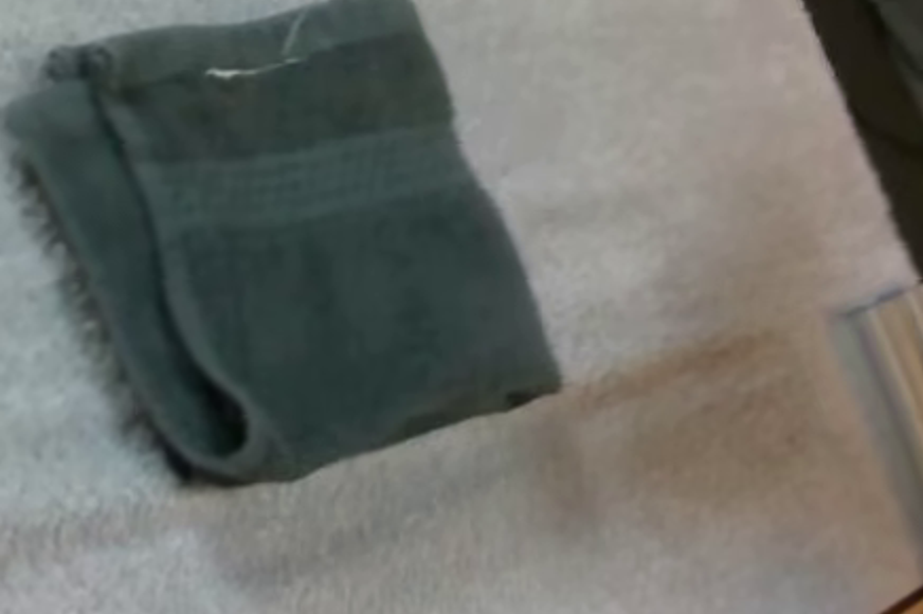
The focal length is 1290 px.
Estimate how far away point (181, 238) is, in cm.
38.2
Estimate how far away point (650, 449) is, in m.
0.485
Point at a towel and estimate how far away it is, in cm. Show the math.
Position in the image: (293, 244)
Opposite edges: (194, 26), (368, 449)
Size in pixels = √((368 - 194)² + (449 - 26)²) = 457 px
Real size ≈ 14.6 cm
Depth = focal length × real size / size in pixels = 1290 × 14.6 / 457 = 41.2 cm
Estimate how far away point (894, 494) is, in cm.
57.4
